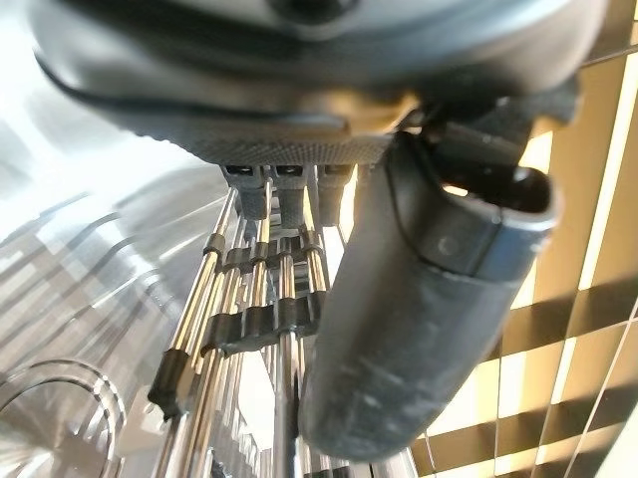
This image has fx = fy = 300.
Of the two, pixel x=500, y=58 and pixel x=311, y=394, which one is farther back?
[A] pixel x=311, y=394
[B] pixel x=500, y=58
-> [A]
Estimate the distance from the camera to pixel x=182, y=443.
[A] 0.039 m
[B] 0.145 m
[C] 0.020 m
[D] 0.075 m
-> [D]
How far from the camera would you say pixel x=251, y=123 is?
[A] 0.256 m
[B] 0.125 m
[C] 0.061 m
-> [C]
